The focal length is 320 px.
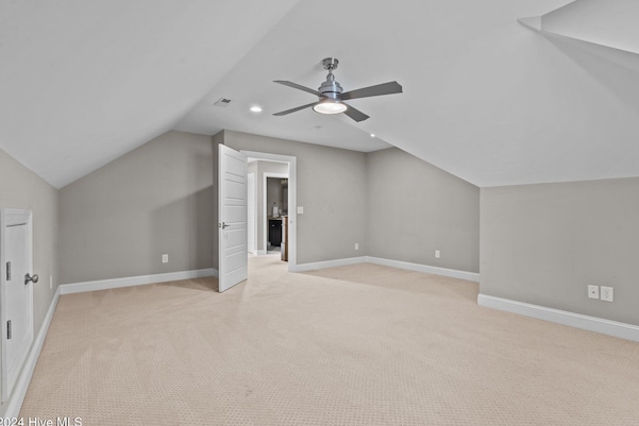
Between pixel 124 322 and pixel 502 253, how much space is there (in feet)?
12.9

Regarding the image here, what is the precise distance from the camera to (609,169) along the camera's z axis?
8.89 feet

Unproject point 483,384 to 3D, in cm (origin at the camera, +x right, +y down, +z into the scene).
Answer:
(103, 108, 201)

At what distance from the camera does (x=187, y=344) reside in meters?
2.61

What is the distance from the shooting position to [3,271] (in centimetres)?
153

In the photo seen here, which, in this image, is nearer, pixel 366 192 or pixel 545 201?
pixel 545 201

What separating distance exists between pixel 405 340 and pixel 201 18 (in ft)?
8.63

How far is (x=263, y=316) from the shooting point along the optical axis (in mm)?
3317

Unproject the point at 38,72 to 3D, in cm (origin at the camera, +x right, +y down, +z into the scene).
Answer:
(-92, -46, 109)

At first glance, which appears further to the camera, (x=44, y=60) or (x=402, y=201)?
(x=402, y=201)

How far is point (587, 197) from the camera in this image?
9.65 ft

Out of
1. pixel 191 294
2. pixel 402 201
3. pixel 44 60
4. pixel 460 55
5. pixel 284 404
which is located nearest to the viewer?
pixel 44 60

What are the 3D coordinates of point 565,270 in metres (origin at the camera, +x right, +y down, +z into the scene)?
(2.36, 0.55, 3.06)

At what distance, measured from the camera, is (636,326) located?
2.65 m

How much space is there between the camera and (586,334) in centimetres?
281

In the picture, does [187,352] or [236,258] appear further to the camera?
[236,258]

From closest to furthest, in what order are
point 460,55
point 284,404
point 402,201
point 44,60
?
point 44,60, point 284,404, point 460,55, point 402,201

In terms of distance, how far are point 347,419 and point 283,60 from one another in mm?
2506

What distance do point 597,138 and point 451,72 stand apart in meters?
1.24

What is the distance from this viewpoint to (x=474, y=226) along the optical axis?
4.93m

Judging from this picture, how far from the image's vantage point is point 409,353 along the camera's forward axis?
8.04ft

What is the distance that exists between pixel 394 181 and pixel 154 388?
5.15 metres

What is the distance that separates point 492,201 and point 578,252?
936 mm
